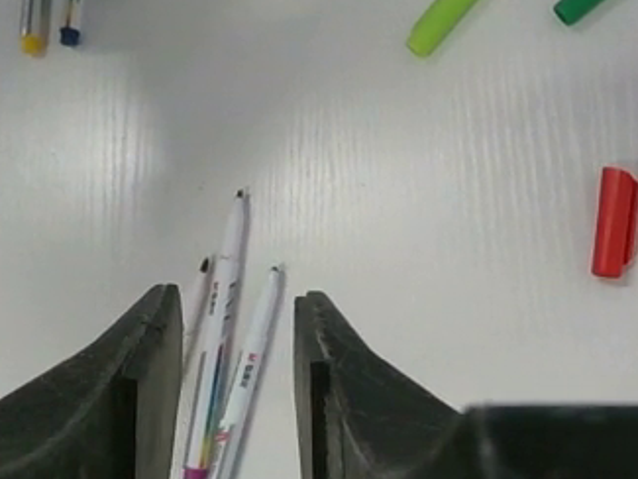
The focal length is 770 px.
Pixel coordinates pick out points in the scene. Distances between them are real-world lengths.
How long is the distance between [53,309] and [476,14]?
244 millimetres

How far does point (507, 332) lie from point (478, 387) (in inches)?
0.97

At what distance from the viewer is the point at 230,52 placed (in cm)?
37.1

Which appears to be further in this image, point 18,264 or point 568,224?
point 18,264

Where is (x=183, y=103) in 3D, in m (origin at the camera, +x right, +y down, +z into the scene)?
(-0.067, -0.067, 0.375)

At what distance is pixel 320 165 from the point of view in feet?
1.141

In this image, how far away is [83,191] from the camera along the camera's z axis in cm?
38.5

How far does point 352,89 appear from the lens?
1.143ft

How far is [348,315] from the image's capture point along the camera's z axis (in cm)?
33.4

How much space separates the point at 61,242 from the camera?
384mm

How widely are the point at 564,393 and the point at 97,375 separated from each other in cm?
24.1

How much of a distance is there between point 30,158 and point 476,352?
24.7 cm

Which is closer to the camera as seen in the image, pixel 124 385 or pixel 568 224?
pixel 124 385

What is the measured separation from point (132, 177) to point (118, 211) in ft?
0.059

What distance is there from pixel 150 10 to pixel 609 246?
0.812ft

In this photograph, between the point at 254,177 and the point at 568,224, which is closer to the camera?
the point at 568,224

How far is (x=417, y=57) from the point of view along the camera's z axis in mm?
341

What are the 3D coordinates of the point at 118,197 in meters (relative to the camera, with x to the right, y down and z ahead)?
(-0.100, -0.021, 0.378)

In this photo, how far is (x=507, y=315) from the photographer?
0.314 meters

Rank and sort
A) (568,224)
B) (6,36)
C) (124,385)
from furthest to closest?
(6,36)
(568,224)
(124,385)

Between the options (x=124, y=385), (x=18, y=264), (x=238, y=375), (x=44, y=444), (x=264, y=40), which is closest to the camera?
(x=44, y=444)

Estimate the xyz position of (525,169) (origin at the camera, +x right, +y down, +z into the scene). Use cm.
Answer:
(8.4, -2.9, 32.0)

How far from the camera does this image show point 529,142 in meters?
0.321
